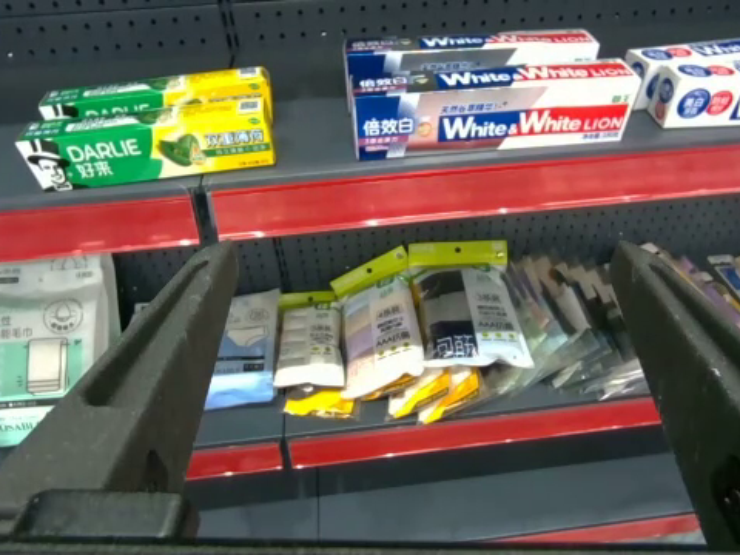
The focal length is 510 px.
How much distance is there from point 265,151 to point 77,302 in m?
0.460

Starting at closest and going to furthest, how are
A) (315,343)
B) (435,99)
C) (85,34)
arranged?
(435,99), (85,34), (315,343)

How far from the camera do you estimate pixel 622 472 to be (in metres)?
0.975

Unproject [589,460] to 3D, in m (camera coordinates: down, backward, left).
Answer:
(0.363, -0.995, -0.436)

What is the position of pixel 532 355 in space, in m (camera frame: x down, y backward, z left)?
(0.104, -0.671, -0.216)

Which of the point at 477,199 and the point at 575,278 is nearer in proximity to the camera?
the point at 477,199

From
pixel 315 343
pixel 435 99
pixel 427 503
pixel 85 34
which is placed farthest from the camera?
pixel 427 503

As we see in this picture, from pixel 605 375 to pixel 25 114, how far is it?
74.8 centimetres

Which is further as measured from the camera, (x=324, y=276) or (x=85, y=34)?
(x=324, y=276)

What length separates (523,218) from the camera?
809 mm

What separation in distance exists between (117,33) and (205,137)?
29.9 cm

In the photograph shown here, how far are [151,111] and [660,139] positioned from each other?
1.372 ft

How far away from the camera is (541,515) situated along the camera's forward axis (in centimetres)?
93.2

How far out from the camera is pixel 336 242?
789 mm

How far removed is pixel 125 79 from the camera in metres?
0.573

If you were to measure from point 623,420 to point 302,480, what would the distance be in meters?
0.594

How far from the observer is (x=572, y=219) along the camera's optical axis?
32.68 inches

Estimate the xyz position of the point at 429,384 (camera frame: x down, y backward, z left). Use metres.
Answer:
(0.141, -0.668, -0.078)

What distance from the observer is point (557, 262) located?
83.2 centimetres

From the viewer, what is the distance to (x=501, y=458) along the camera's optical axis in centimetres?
99.6

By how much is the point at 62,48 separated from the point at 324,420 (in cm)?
55.3

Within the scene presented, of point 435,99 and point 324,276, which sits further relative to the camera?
point 324,276

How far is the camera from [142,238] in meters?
0.408
